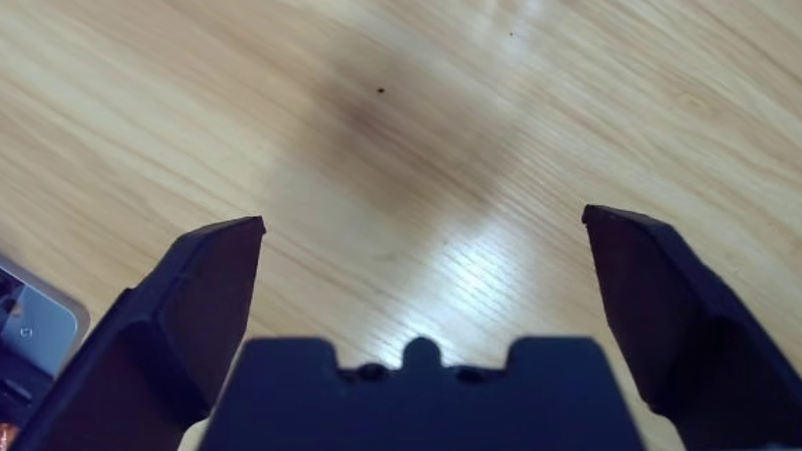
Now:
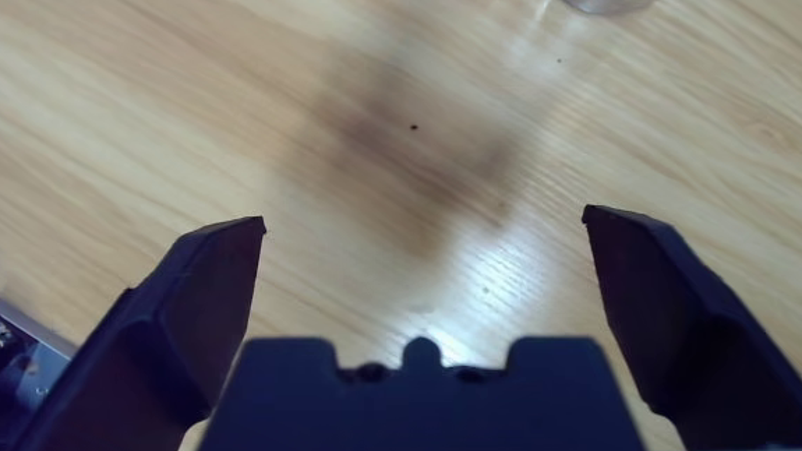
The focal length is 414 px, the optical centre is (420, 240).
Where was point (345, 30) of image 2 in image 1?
out of view
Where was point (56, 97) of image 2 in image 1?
[47, 55]
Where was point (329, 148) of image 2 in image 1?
[303, 108]
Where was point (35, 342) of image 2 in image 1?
[21, 285]
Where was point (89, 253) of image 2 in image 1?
[75, 203]
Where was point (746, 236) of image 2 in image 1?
[675, 195]
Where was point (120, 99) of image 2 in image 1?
[108, 58]
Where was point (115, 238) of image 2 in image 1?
[99, 188]
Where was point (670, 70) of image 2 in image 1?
[609, 45]
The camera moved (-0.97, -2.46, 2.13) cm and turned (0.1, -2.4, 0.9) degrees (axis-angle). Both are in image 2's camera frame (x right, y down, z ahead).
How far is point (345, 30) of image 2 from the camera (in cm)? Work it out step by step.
In image 1: out of view, so can't triangulate
Depth ≈ 20.1 cm
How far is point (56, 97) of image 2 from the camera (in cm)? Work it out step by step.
In image 1: (47, 55)
Lens distortion: too large to triangulate
Depth ≈ 21.0 cm
